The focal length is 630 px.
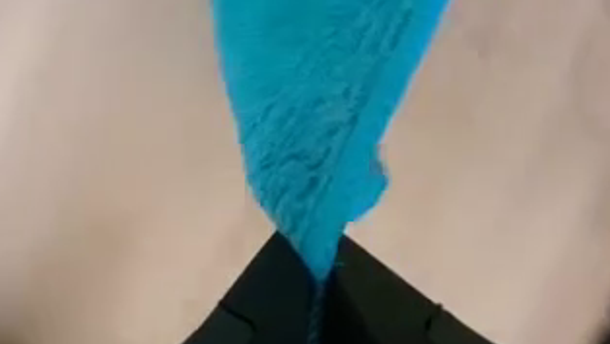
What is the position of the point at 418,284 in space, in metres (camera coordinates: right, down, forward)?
(0.067, 0.067, 0.383)

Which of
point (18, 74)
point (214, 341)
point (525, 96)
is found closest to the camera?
point (214, 341)

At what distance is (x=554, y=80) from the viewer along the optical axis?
1.235 feet

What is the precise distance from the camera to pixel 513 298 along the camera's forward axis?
39.3 centimetres

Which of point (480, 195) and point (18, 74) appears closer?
point (18, 74)

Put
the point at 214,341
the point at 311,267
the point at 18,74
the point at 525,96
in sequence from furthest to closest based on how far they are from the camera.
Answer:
1. the point at 525,96
2. the point at 18,74
3. the point at 311,267
4. the point at 214,341

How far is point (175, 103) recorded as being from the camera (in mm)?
348

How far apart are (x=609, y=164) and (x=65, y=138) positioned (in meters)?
0.32

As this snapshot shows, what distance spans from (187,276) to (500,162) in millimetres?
195

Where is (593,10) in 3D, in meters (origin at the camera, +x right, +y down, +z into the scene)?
(0.165, -0.093, 0.373)

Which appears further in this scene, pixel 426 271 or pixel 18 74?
pixel 426 271

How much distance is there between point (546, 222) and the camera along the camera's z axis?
0.39 meters

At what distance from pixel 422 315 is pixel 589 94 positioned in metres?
0.35

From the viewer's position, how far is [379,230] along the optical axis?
37.5 centimetres

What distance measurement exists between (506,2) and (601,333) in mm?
211

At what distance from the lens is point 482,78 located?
37.0 centimetres

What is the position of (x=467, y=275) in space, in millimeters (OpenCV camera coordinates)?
(96, 61, 387)

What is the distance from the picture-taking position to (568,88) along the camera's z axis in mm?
378

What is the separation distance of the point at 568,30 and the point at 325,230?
1.073 feet

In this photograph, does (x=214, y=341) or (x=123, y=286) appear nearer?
(x=214, y=341)

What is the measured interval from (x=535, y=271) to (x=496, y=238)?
0.03 m

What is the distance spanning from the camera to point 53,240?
34.9 centimetres

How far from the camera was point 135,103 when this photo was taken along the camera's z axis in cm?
34.5
